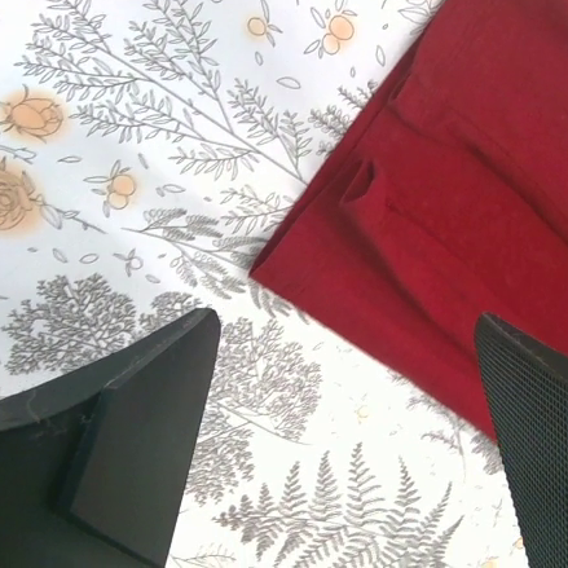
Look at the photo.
L/R offset to the red cloth at (516, 179) from the tips? No need to be exact. Use a full sentence. -> The left/right displacement of the red cloth at (516, 179) relative to the tool tip is 10 cm to the right.
Still short of the red cloth at (516, 179) after the jaws advance 9 cm straight ahead? Yes or no? -> yes
